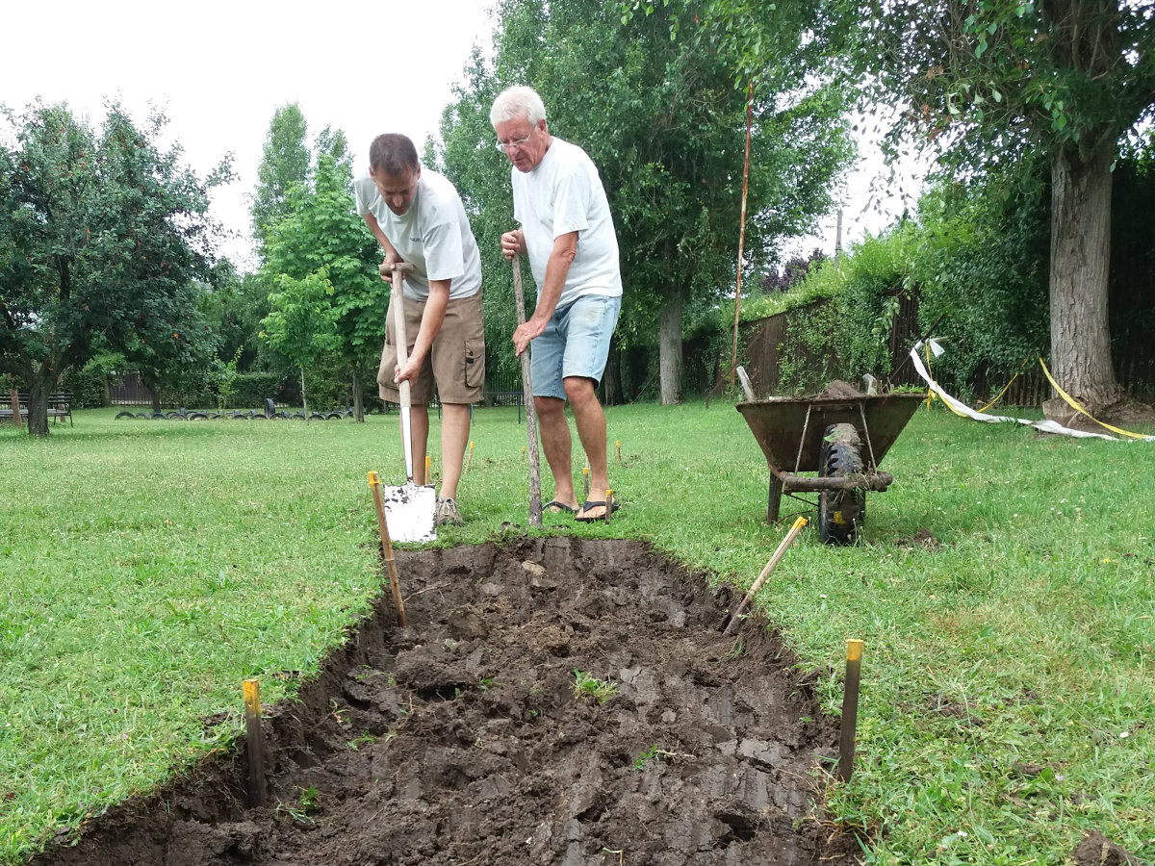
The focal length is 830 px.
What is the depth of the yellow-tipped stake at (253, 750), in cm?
205.5
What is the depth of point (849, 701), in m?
1.922
